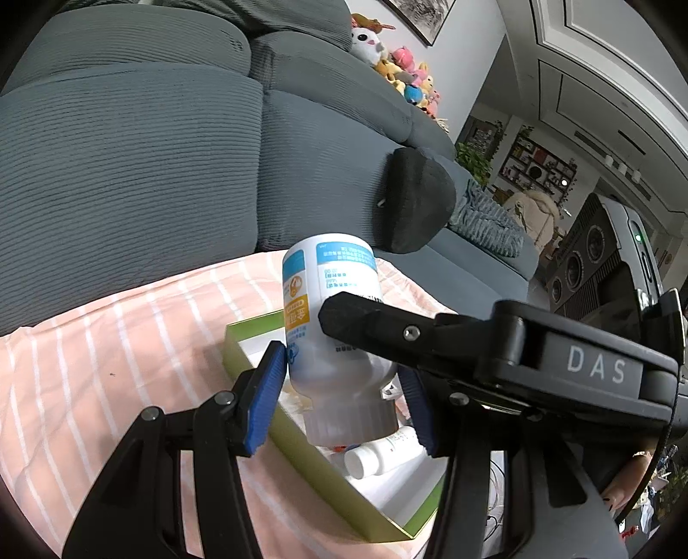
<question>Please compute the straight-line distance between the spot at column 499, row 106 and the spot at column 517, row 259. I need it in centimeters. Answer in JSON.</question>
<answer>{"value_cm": 334.8}</answer>
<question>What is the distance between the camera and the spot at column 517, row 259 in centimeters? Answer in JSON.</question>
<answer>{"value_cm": 104.1}</answer>
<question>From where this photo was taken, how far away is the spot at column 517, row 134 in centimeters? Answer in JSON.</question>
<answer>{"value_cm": 274.7}</answer>
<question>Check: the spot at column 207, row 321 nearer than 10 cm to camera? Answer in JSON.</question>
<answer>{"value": false}</answer>
